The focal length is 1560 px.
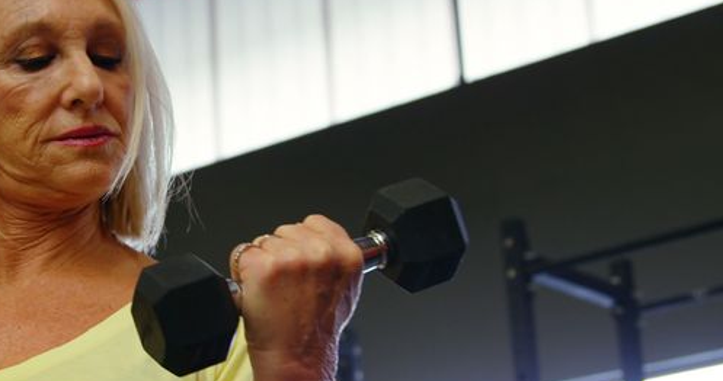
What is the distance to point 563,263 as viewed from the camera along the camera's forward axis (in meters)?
4.33

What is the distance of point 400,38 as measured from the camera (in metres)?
6.24

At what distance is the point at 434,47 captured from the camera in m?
6.13

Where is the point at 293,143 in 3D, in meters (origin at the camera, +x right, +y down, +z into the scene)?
(-0.28, -0.19, 6.32)

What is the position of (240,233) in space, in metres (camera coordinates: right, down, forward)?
(-0.50, 0.18, 6.38)

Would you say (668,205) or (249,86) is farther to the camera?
(249,86)

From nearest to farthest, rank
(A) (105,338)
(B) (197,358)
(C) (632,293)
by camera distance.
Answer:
(B) (197,358)
(A) (105,338)
(C) (632,293)

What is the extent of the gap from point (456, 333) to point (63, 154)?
4.60 meters

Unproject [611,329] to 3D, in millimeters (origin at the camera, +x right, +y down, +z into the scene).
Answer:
(845, 470, 5317)

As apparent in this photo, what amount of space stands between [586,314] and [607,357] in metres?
0.17

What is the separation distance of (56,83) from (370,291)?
15.9 feet

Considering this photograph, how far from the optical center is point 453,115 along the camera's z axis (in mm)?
5965

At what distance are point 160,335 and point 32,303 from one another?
305mm

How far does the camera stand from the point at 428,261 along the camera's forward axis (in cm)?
108

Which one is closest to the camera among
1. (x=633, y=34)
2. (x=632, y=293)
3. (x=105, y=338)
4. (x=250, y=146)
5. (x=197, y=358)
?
(x=197, y=358)

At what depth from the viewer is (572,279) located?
441cm

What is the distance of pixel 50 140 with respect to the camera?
122 centimetres

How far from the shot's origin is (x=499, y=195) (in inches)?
227

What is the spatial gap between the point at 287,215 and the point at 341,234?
5.29 metres

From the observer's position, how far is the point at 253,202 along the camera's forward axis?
638 centimetres

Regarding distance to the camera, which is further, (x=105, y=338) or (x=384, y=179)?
(x=384, y=179)

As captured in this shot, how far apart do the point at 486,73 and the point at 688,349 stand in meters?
1.42

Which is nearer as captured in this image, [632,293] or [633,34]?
[632,293]
